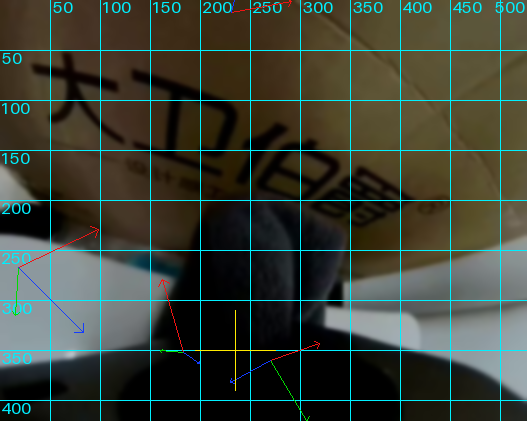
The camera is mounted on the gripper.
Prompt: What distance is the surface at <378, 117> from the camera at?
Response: about 115 millimetres

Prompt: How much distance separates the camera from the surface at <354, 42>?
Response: about 82 millimetres

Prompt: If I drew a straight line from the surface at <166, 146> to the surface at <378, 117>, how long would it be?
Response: about 153 millimetres

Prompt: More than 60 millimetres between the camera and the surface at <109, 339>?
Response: yes

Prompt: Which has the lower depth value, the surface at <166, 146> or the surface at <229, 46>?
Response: the surface at <229, 46>

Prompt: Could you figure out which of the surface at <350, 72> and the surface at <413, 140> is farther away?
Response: the surface at <413, 140>

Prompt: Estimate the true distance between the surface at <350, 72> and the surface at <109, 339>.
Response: about 183 millimetres

